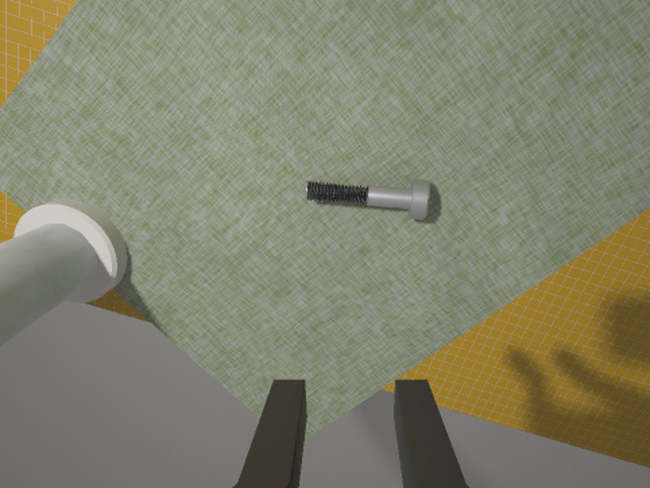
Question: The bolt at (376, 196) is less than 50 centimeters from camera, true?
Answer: yep

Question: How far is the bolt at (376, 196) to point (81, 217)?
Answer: ~24.0 centimeters

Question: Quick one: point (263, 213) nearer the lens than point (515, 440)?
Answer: yep

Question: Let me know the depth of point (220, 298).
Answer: The depth is 40.1 centimeters.

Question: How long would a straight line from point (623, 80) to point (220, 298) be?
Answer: 35.8 centimeters or so.

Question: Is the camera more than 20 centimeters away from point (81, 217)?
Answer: yep

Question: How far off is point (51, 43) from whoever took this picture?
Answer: Approximately 34.3 centimeters.

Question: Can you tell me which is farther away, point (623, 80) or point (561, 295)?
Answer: Point (561, 295).

